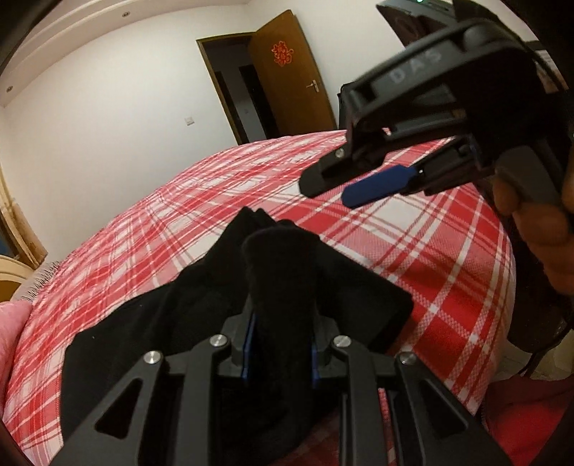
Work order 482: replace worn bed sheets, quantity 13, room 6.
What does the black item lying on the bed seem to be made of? It seems to be made of soft fabric.
What is the true 3D distance from pixel x=293, y=103 to the brown door at x=287, y=76 in metres? 0.37 m
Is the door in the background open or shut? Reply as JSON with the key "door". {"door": "open"}
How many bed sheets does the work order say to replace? 13 bed sheets
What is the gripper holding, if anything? The gripper does not seem to be holding anything.
Estimate the distance from the camera to pixel x=253, y=77. I need it in metres. 3.08 m
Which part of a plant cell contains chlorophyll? The chloroplast
